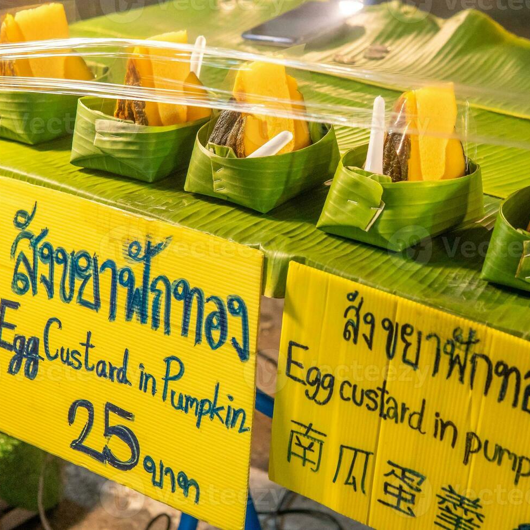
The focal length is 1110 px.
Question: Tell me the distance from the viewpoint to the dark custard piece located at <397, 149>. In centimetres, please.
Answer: I'd say 77.2 cm.

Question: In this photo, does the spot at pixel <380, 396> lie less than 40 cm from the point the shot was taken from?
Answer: nope

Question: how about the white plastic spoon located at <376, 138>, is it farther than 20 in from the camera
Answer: yep

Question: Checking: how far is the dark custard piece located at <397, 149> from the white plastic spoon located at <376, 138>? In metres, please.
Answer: Around 0.018 m.

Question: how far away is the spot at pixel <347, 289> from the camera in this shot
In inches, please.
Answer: It's roughly 29.3 in from the lens.

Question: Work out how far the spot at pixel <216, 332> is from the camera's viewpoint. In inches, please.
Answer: 31.1 in.

